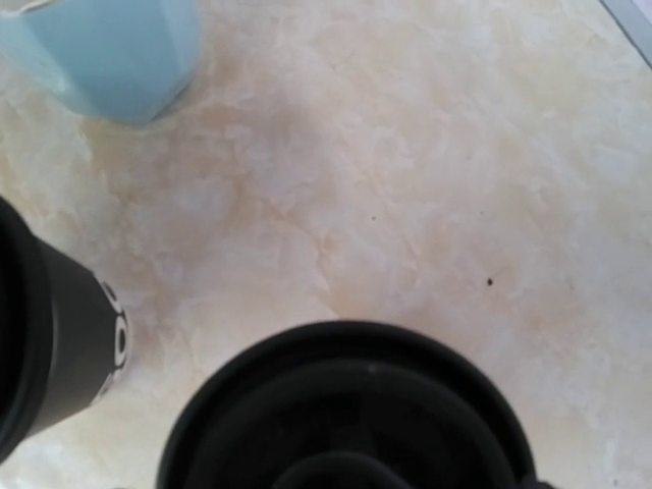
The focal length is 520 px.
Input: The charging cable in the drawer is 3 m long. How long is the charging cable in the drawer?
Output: 3 m
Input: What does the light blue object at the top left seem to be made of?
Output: Glazed ceramic, by the look of it
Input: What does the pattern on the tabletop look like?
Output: It has a mottled, marble-like pattern in cream and beige.
Input: Camera-to-spot at column 34, row 173 range in cm?
Output: Around 23.8 centimetres.
Input: distance camera the spot at column 62, row 285
In cm, please.
Output: Around 14.1 centimetres.
Input: checking depth order, the spot at column 313, row 90 or the light blue mug at pixel column 116, row 51 nearer the camera?
Output: The light blue mug at pixel column 116, row 51.
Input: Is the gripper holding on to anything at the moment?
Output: No gripper fingers can be seen holding anything in this view.
Input: What distance separates the spot at column 112, row 467 from the camera in cm?
Output: Around 21.3 centimetres.
